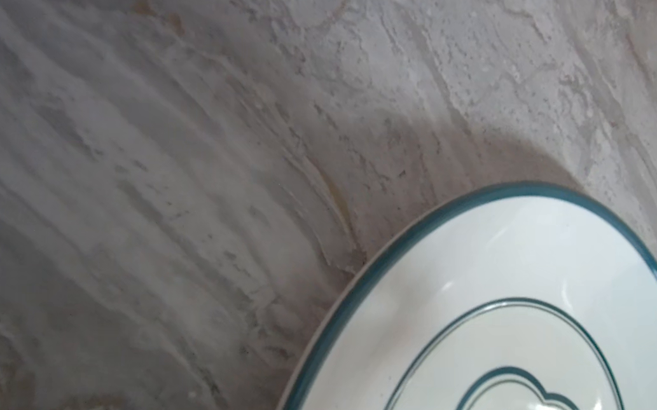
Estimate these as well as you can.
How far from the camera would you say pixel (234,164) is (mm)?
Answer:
The z-distance from the camera to pixel (234,164) is 113 millimetres.
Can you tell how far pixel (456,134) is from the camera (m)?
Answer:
Measured from the camera, pixel (456,134) is 0.149 metres away.
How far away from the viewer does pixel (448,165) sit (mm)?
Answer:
Along the camera's viewing axis, pixel (448,165) is 145 millimetres out.
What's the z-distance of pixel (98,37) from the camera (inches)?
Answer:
The camera is separated from pixel (98,37) by 4.1 inches.
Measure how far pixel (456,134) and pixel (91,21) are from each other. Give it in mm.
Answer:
The distance of pixel (456,134) from pixel (91,21) is about 106 millimetres.
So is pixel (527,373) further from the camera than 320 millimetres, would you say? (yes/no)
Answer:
no
